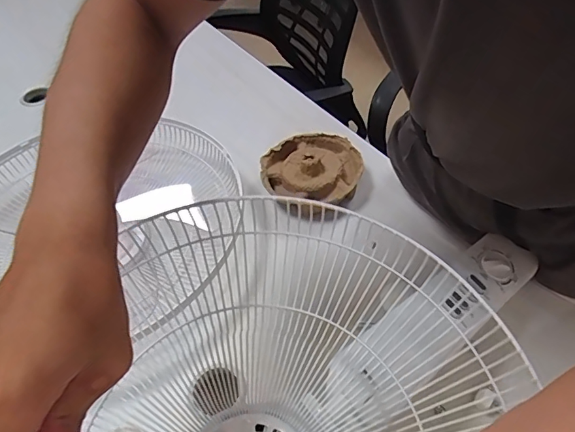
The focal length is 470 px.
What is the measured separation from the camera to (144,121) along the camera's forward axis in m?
0.36

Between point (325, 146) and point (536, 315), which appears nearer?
point (536, 315)

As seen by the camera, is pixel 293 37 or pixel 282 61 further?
pixel 282 61

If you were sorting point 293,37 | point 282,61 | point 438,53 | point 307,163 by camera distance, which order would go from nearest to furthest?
point 438,53
point 307,163
point 293,37
point 282,61

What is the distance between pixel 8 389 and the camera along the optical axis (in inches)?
7.90

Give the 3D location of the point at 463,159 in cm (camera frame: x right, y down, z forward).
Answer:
(17.7, -5.7, 45.8)

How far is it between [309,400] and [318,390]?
1.3cm

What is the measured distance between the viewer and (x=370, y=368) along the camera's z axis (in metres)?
0.43

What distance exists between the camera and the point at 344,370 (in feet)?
1.40

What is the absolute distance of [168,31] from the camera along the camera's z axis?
38.6 cm

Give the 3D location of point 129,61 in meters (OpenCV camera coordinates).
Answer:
(-0.113, -0.112, 0.344)

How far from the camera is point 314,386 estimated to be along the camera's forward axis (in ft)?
1.34

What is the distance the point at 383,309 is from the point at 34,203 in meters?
0.40

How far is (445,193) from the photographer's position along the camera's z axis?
56.3 centimetres

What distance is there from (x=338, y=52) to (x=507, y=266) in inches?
27.64

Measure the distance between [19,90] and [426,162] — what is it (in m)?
1.68

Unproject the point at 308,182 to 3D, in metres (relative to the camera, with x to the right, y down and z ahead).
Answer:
(0.033, -0.051, 0.722)

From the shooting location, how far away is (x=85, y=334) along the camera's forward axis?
23.2 cm

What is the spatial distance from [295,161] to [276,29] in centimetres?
75.4

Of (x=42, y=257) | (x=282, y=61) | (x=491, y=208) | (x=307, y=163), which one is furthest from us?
(x=282, y=61)

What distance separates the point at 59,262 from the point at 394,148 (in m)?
0.51

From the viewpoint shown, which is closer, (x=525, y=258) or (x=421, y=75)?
(x=421, y=75)

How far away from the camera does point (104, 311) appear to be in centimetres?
24.5
